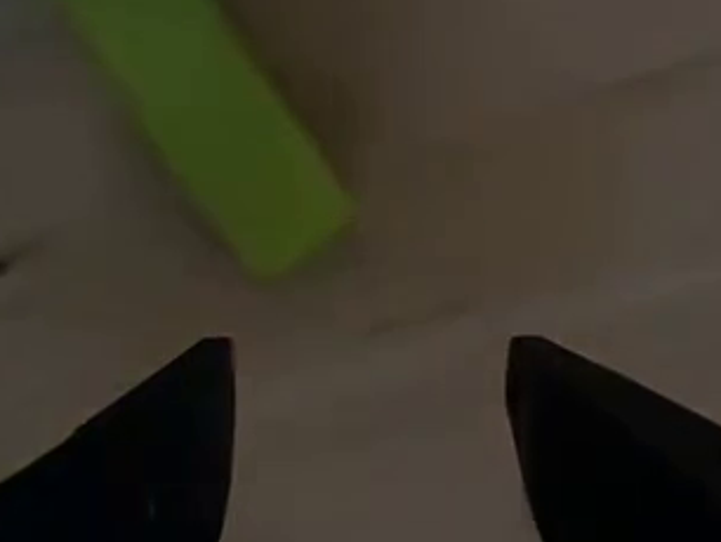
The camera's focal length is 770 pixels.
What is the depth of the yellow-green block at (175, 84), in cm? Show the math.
True size ≈ 2.6 cm
Opposite edges: (134, 112), (242, 40)
Size in the image = √((242 - 134)² + (112 - 40)²) = 130 px
Depth = focal length × true size / size in the image = 770 × 2.6 / 130 = 15.4 cm
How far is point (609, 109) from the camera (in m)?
0.16
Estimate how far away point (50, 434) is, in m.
0.19
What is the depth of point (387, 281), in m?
0.18
